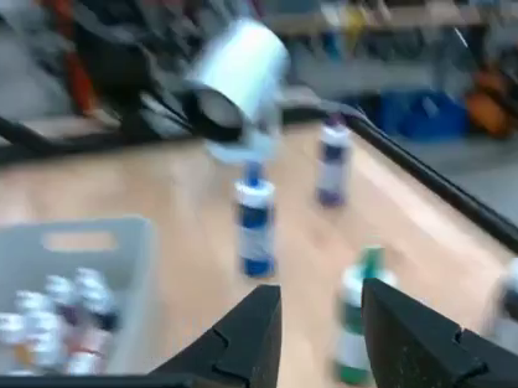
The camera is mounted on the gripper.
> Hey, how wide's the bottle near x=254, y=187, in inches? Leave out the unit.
1.2
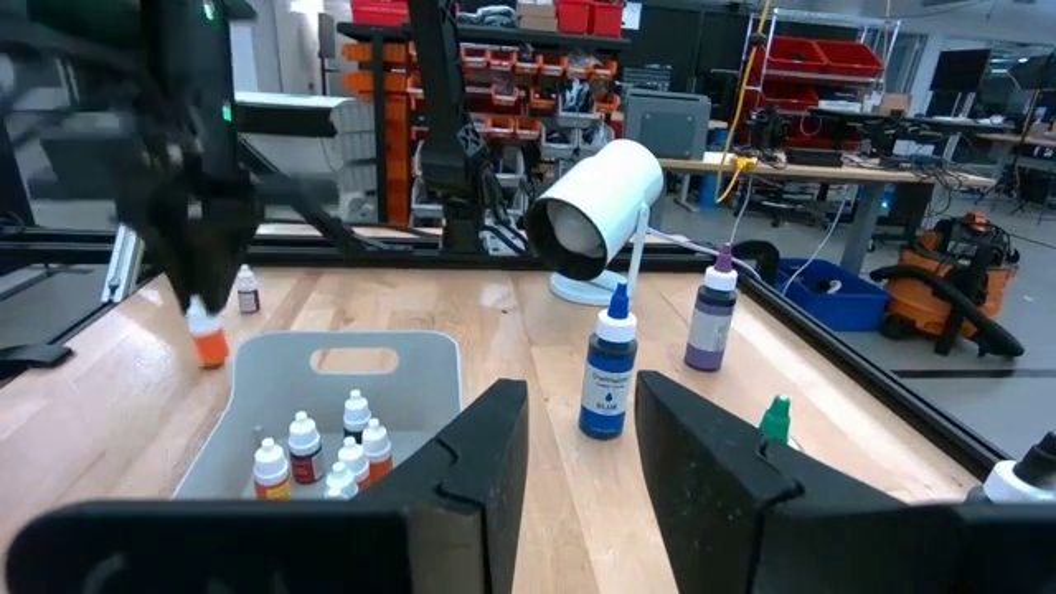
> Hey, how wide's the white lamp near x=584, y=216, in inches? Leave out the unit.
4.9
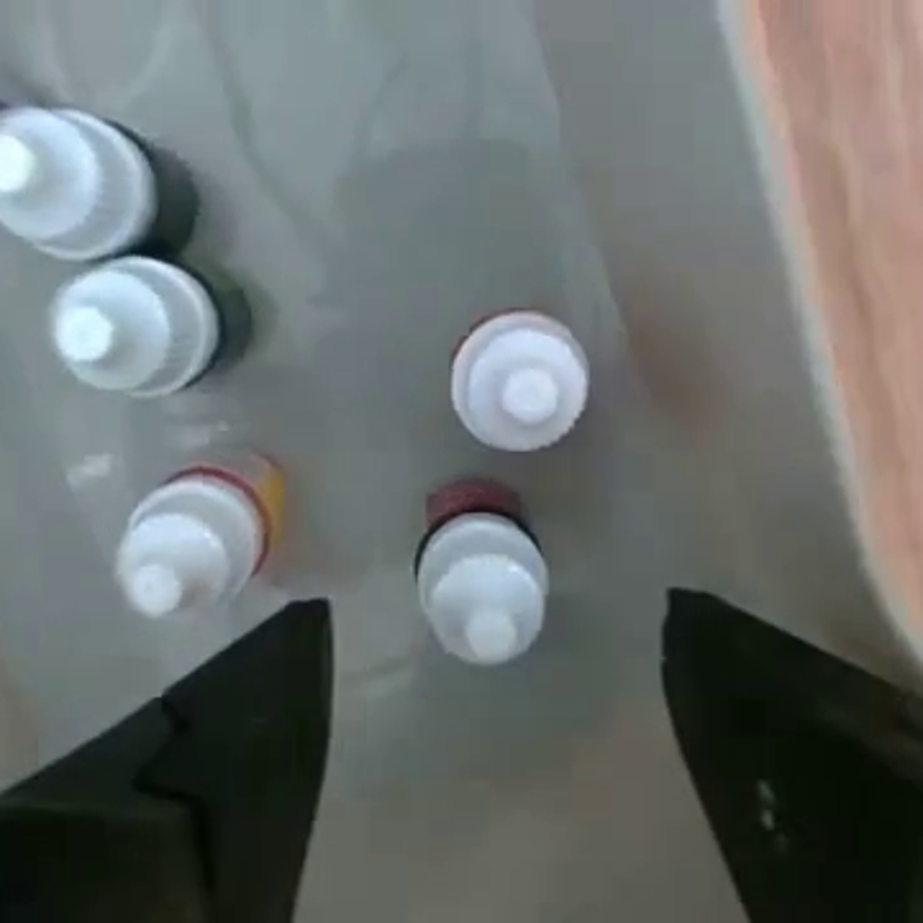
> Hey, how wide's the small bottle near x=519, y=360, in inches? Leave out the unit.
0.7
